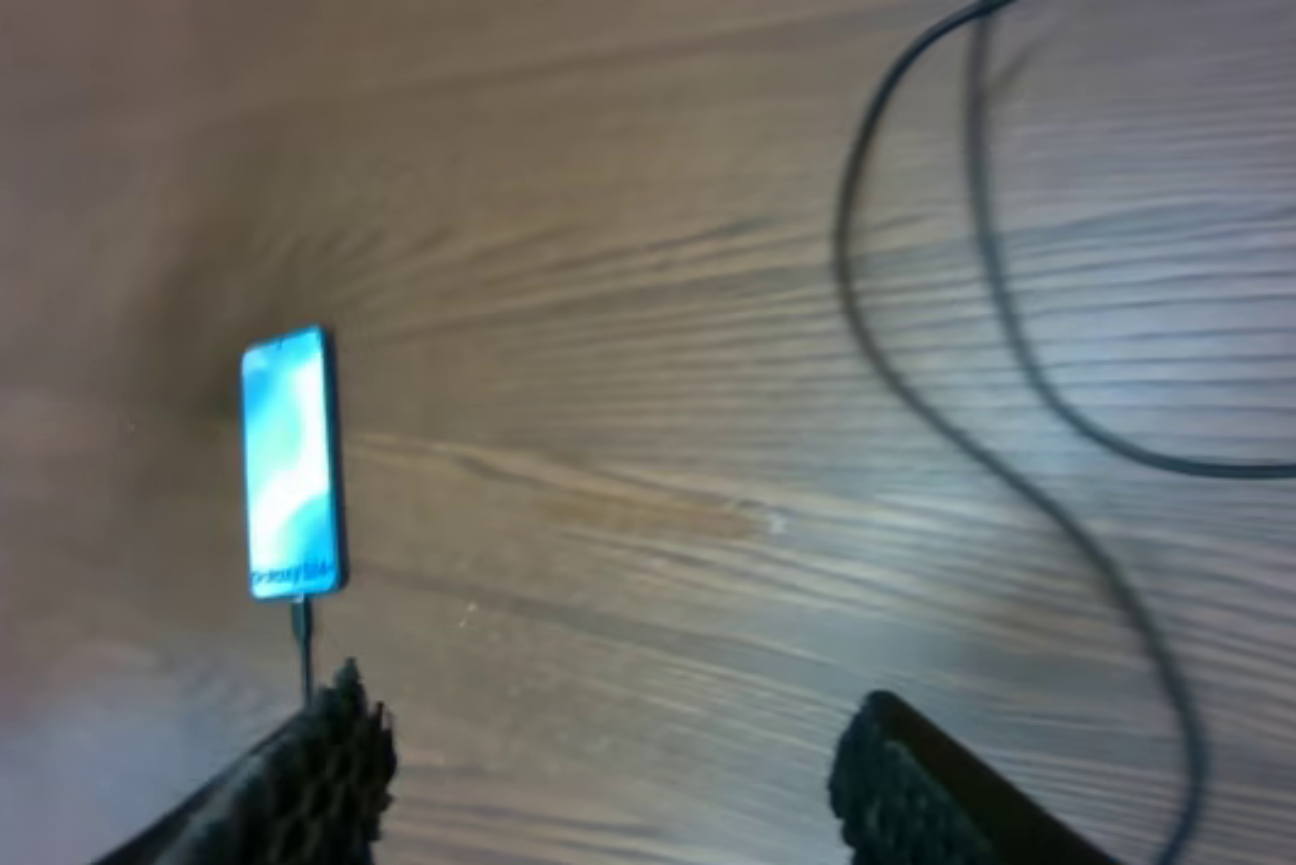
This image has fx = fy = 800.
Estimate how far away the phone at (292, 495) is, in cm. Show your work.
Real size ~ 15.9 cm
Opposite edges: (284, 336), (298, 597)
Apparent size = sqrt((298 - 284)**2 + (597 - 336)**2) = 261 px
Depth = focal length * real size / apparent size = 800 * 15.9 / 261 = 48.7 cm
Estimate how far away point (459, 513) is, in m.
0.428
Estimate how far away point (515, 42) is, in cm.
44.0
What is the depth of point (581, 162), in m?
0.413
